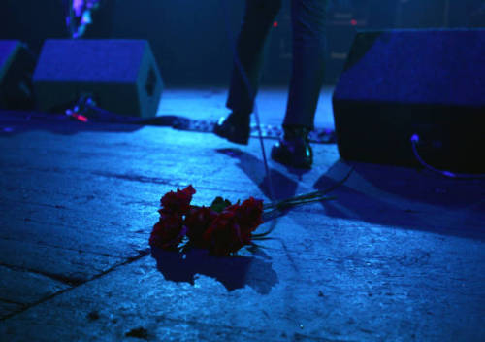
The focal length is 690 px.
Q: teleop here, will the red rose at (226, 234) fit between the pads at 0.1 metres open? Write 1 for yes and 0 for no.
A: 1
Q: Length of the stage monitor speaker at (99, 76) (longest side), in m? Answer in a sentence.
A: It measures roughly 0.64 metres.
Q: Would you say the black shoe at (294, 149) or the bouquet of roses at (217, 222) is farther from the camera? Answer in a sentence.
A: The more distant is the black shoe.
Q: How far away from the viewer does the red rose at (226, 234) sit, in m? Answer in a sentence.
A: I'd estimate 1.32 metres.
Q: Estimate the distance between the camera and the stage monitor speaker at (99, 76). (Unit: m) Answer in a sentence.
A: The depth is 3.37 metres.
